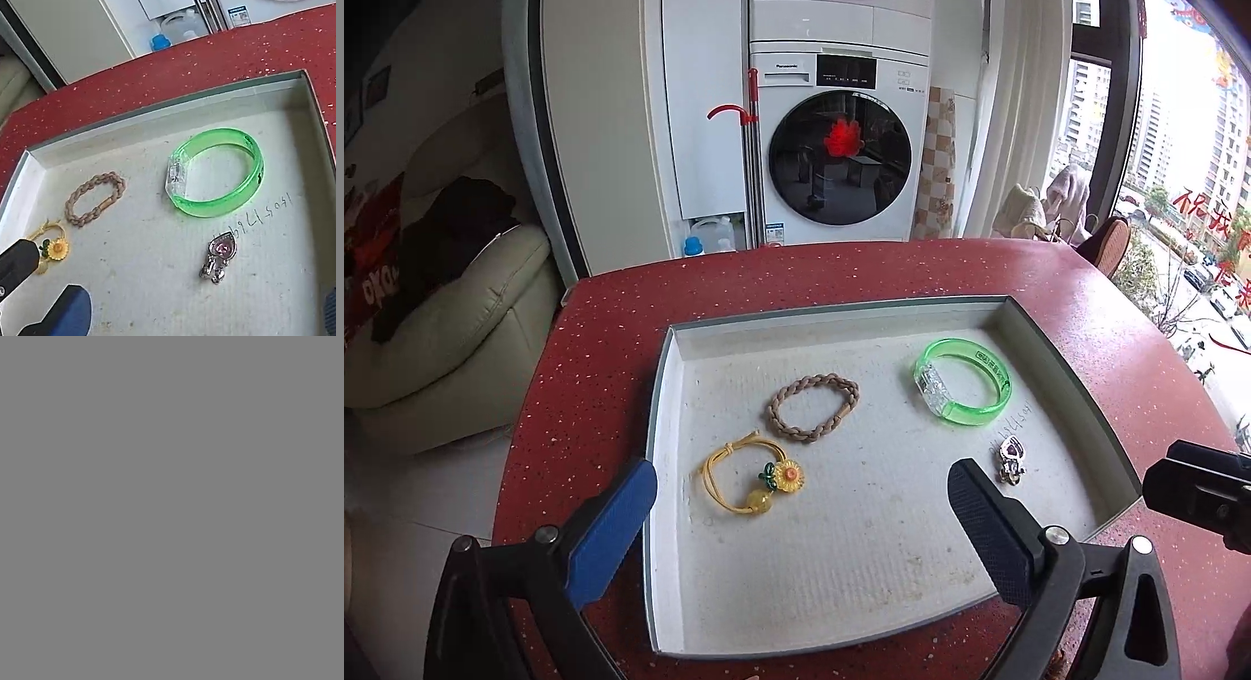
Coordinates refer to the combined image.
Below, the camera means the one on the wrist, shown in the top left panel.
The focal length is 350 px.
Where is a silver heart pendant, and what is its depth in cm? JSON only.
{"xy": [219, 257], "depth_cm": 21.6}
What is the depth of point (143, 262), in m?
0.240
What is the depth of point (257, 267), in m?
0.209
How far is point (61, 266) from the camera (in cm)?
26.7
